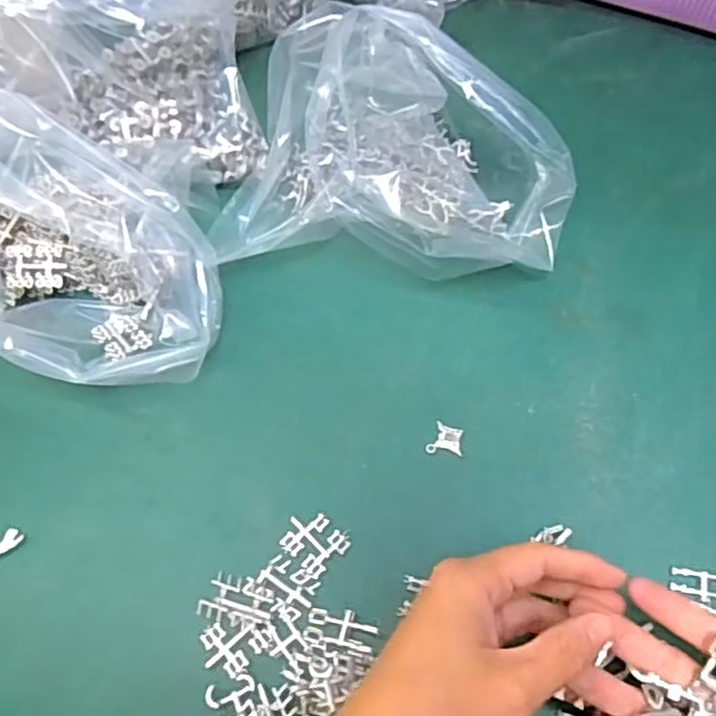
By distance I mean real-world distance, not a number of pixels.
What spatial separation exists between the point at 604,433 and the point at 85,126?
1.210 feet

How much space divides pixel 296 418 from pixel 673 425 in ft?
0.66

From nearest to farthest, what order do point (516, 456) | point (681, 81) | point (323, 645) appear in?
point (323, 645) → point (516, 456) → point (681, 81)

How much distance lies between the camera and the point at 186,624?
0.32 meters

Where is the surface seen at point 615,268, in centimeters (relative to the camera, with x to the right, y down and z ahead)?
(15.4, -5.3, 41.7)

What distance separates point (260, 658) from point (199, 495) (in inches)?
3.37

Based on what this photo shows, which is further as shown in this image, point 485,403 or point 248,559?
point 485,403

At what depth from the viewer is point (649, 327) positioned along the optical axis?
394 mm

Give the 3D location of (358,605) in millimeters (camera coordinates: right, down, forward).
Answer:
(0, 117, 325)

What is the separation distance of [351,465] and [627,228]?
22.8 centimetres

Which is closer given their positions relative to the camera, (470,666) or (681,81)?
(470,666)

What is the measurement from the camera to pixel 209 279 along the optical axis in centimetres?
37.3

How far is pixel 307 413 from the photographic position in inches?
14.90

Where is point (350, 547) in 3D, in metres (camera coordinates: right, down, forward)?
(-0.004, 0.093, 0.340)

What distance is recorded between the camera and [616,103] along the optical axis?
476 millimetres

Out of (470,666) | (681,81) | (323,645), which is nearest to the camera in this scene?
(470,666)

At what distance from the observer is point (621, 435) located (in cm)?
36.4

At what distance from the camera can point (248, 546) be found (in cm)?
33.9

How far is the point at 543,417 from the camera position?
37.0cm

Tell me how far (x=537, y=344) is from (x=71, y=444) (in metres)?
0.26

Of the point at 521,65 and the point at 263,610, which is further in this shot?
the point at 521,65

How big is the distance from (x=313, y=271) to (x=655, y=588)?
0.25 meters

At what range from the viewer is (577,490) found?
350 millimetres
